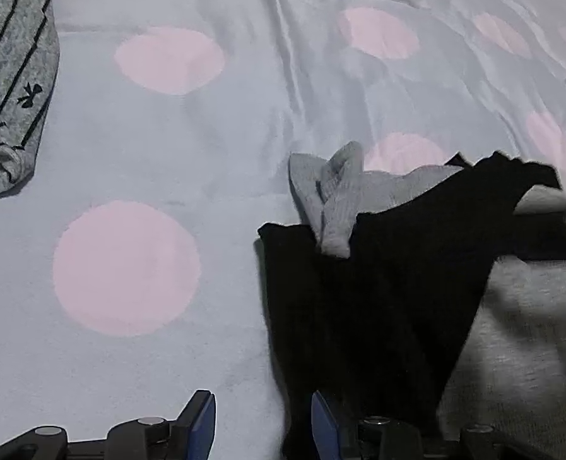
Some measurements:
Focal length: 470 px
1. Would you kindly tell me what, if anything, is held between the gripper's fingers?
Nothing appears to be held between the gripper's fingers.
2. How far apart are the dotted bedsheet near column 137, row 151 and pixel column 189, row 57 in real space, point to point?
About 3.4 inches
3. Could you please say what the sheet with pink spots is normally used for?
It is normally used to cover a bed.
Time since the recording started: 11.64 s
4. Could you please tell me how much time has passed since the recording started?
11.64 seconds have passed since the recording started.
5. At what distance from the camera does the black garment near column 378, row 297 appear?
About 8.3 inches
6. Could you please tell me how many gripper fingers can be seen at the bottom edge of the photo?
Two fingers
